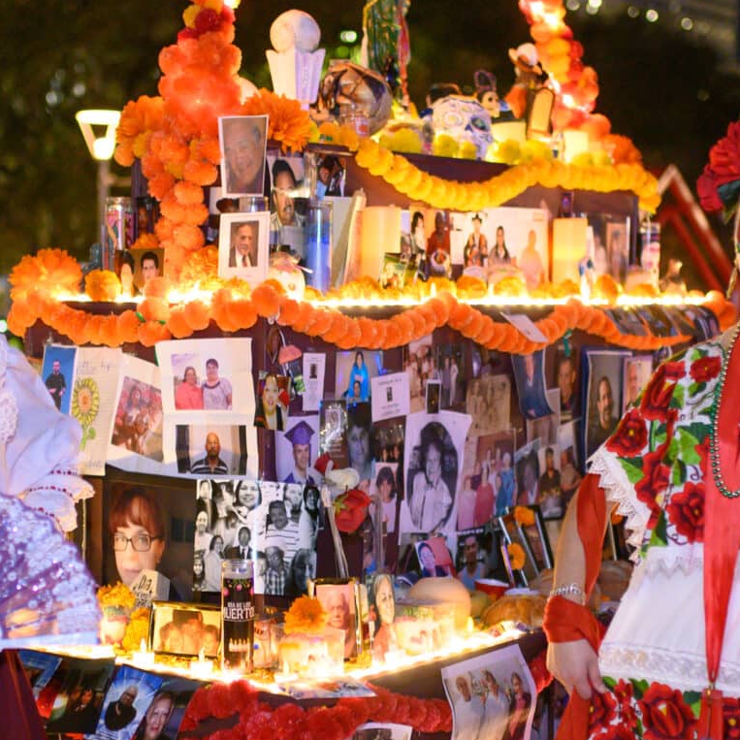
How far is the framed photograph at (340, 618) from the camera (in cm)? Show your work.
Edge pixels: (346, 578), (350, 662)
True size ≈ 21.6 cm
Apparent size = √((350 − 346)² + (662 − 578)²) = 84 px
Focal length ≈ 1570 px
Depth = focal length × true size / apparent size = 1570 × 21.6 / 84 = 403.7 cm
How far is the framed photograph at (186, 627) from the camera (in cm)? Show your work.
Edge pixels: (150, 631), (221, 631)
True size ≈ 18.6 cm
Apparent size = 221 − 150 = 71 px
Depth = focal length × true size / apparent size = 1570 × 18.6 / 71 = 411.3 cm
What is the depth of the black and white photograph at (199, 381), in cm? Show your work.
Edge pixels: (161, 381), (253, 381)
True size ≈ 24.6 cm
Apparent size = 253 − 161 = 92 px
Depth = focal length × true size / apparent size = 1570 × 24.6 / 92 = 419.8 cm
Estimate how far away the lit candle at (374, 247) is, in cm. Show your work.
Edge pixels: (381, 205), (374, 281)
True size ≈ 22.6 cm
Apparent size = √((381 − 374)² + (281 − 205)²) = 76 px
Depth = focal length × true size / apparent size = 1570 × 22.6 / 76 = 466.9 cm
